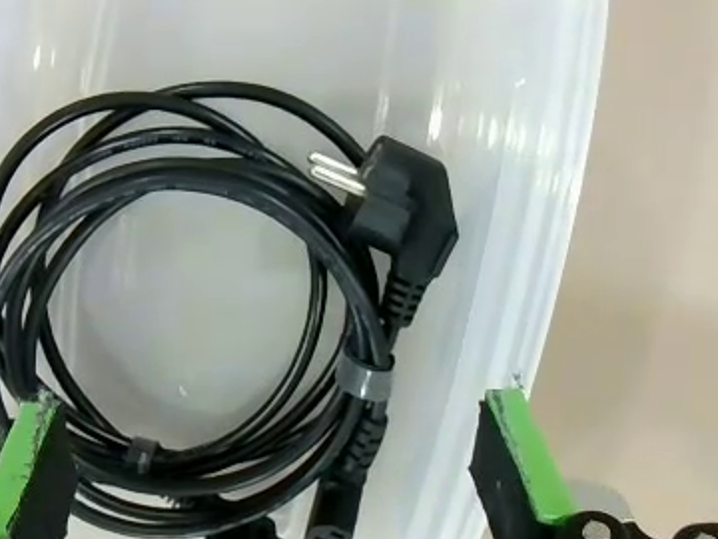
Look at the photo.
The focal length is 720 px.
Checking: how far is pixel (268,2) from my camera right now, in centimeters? Roughly 26.3 centimeters.
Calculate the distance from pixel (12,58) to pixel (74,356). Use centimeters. Roughly 12.9 centimeters.
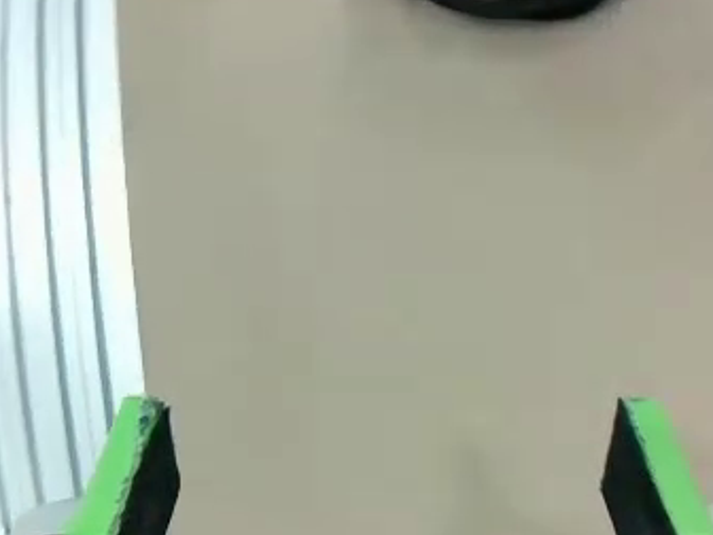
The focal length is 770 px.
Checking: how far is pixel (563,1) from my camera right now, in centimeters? Roughly 32.3 centimeters.
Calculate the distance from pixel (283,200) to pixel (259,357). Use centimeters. Roughly 6.9 centimeters.
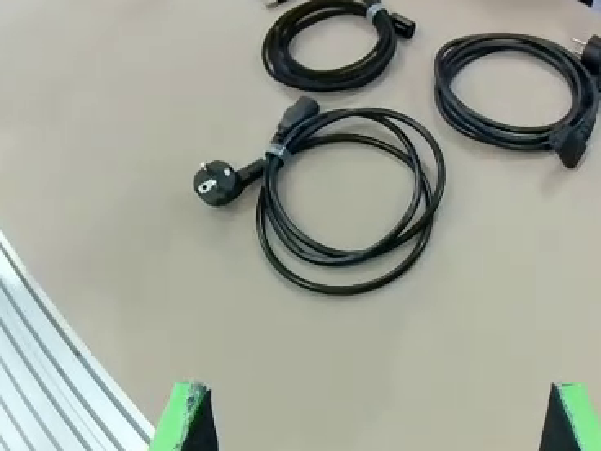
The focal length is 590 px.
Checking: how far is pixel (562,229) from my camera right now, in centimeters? Roughly 44.5 centimeters.
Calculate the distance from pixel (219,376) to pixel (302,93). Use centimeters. Roughly 28.2 centimeters.
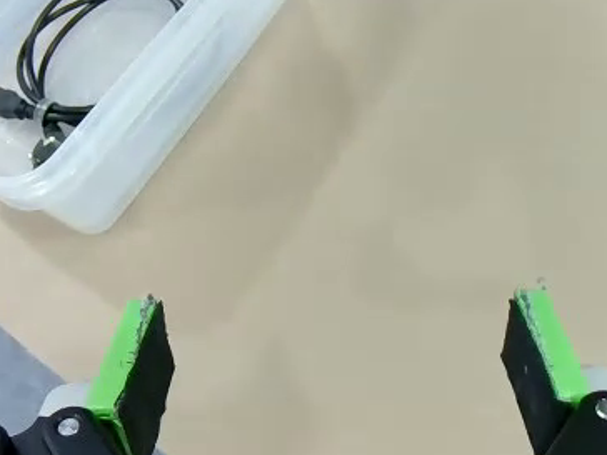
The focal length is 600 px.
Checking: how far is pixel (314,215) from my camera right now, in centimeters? Roughly 41.6 centimeters.
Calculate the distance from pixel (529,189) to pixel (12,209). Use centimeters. Roughly 39.1 centimeters.
